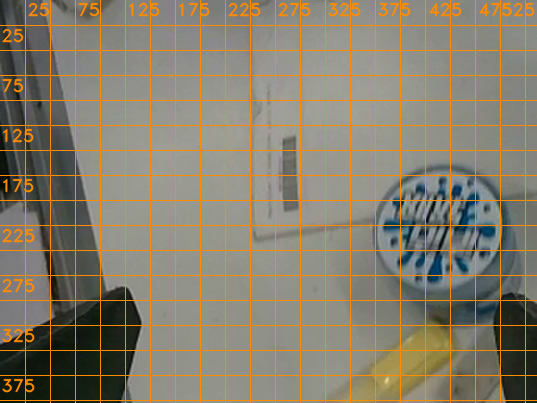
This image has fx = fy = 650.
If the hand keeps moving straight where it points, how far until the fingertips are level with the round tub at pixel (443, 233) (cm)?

10.9

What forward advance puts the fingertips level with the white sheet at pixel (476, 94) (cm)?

23.0

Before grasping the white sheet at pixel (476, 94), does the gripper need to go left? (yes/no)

No.

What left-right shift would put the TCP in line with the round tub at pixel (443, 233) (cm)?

5.2 right

